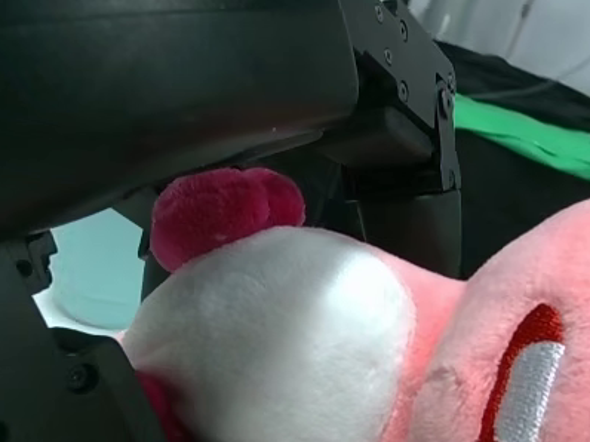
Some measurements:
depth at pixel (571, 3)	172.5 cm
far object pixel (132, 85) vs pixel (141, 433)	pixel (141, 433)
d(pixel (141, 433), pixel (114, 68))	5.3 cm
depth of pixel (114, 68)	6.4 cm
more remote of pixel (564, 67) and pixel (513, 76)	pixel (564, 67)
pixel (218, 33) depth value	7.2 cm
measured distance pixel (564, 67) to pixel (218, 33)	195.3 cm
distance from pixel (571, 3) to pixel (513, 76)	90.3 cm
